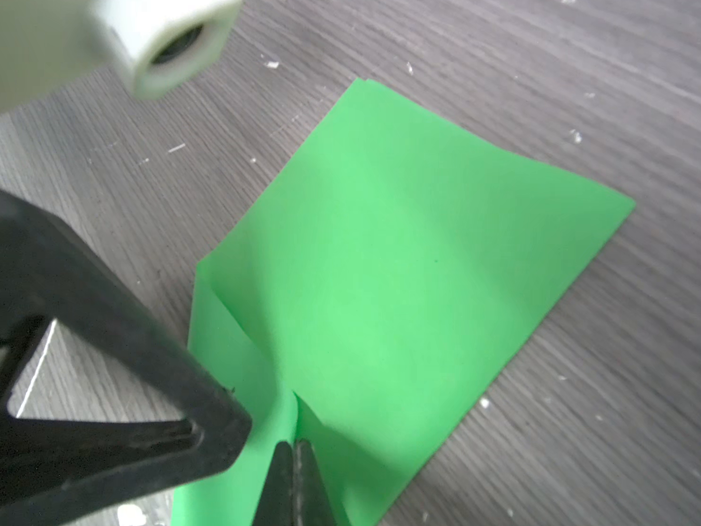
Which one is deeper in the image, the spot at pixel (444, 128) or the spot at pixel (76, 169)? spot at pixel (76, 169)
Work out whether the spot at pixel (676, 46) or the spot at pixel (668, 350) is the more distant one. spot at pixel (676, 46)
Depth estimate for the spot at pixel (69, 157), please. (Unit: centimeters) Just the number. 14.8
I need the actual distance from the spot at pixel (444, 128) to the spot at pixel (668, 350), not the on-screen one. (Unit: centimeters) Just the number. 8.4
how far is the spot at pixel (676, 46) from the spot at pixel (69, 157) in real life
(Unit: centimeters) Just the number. 24.9
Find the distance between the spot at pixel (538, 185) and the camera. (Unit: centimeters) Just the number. 11.0
